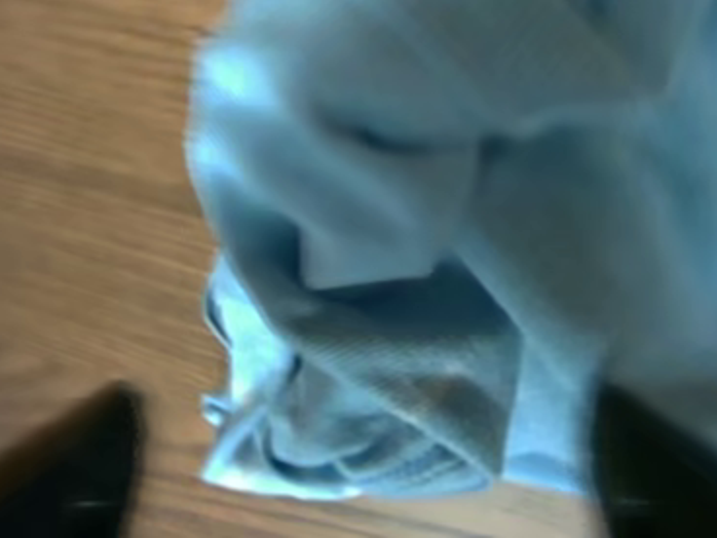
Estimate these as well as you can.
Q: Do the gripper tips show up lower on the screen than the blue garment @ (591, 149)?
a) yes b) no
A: a) yes
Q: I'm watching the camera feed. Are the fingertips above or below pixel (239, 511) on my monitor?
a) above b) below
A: a) above
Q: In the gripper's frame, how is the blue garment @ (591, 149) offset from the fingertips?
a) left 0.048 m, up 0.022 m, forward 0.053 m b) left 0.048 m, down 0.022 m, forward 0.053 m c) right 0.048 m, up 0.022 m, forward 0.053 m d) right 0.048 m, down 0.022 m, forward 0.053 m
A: c) right 0.048 m, up 0.022 m, forward 0.053 m
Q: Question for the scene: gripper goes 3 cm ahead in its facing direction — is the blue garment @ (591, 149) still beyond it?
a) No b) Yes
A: b) Yes
